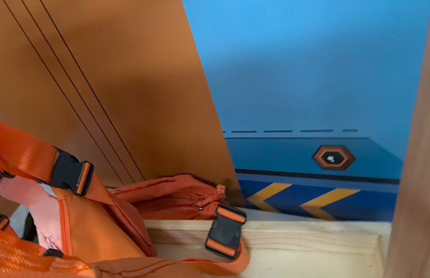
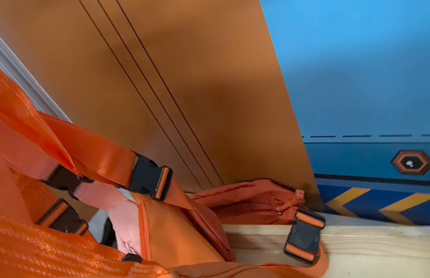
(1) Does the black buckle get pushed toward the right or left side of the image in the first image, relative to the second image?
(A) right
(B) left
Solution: (B)
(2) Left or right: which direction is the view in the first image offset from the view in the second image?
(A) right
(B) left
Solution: (A)
